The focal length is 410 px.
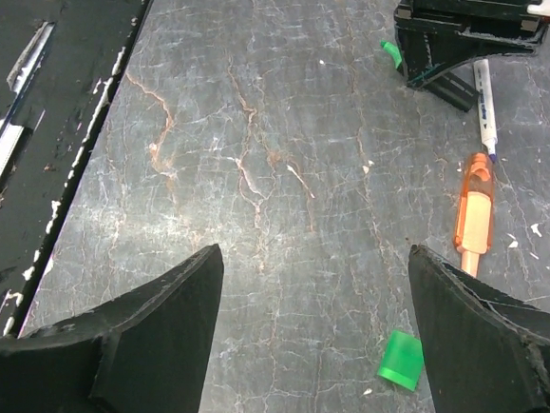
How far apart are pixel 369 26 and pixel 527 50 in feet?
0.542

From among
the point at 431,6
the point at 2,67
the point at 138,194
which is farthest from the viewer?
the point at 2,67

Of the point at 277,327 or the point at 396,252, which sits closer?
the point at 277,327

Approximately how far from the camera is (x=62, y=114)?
0.337 m

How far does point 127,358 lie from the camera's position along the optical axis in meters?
0.078

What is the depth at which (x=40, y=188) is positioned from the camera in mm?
313

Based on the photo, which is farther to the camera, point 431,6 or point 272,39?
point 272,39

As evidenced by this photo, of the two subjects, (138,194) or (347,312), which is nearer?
(347,312)

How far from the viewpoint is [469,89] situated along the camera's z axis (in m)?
0.340

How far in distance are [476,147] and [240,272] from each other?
221 millimetres

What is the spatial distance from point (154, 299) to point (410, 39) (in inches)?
11.23

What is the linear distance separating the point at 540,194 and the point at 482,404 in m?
0.301

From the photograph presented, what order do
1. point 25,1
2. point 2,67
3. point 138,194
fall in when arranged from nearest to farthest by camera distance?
point 138,194 < point 2,67 < point 25,1

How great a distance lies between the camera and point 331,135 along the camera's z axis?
0.334 m

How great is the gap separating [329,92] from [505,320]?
0.977ft

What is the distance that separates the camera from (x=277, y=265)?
0.959 feet

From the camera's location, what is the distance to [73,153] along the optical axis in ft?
1.064

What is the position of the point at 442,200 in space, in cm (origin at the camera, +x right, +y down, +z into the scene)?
(13.3, -0.5, 31.3)

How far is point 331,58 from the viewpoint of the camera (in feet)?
1.197

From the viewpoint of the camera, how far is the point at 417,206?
0.311 metres

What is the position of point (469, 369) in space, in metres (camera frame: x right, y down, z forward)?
(0.042, 0.035, 0.084)

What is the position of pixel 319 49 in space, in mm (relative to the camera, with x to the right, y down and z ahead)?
(41, -141, 368)

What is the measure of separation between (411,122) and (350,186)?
84 millimetres
